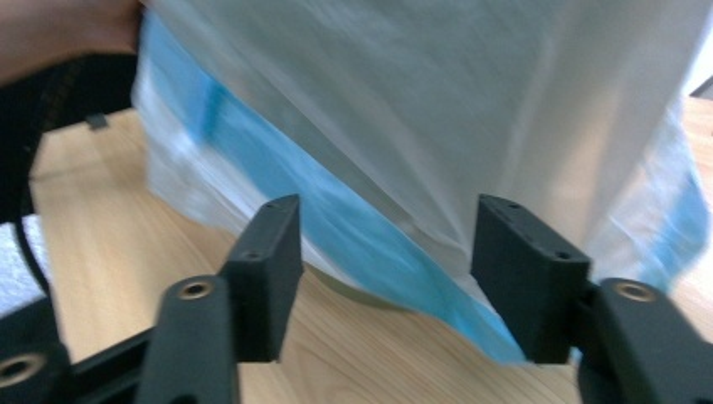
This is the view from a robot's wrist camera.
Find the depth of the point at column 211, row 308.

From the lens, the point at column 211, row 308 is about 6.0 cm away.

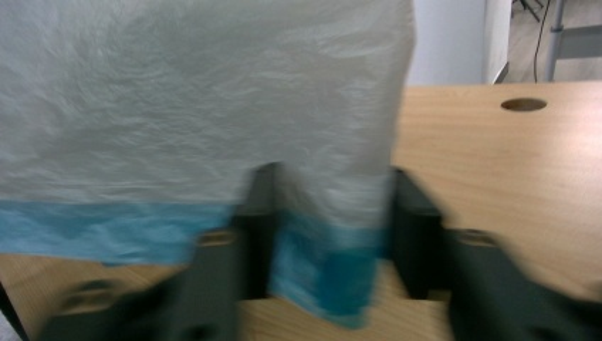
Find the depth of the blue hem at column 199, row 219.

From the lens, the blue hem at column 199, row 219 is about 12.1 cm away.

